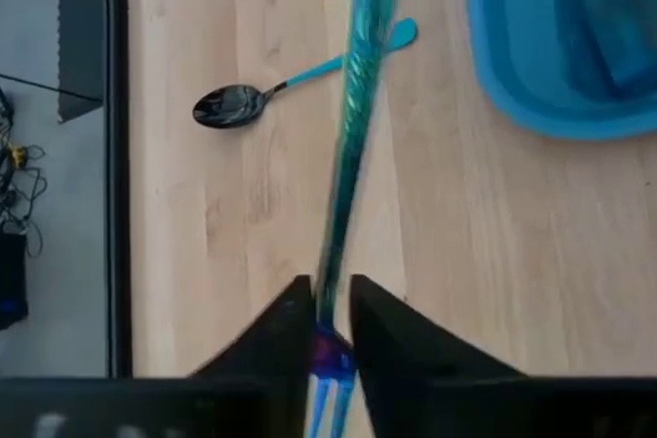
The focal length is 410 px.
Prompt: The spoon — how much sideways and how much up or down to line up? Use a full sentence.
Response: Pointing the fingers straight at the spoon calls for a shift of 72 millimeters left and 34 millimeters up.

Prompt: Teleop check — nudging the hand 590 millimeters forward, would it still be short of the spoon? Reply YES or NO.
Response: NO

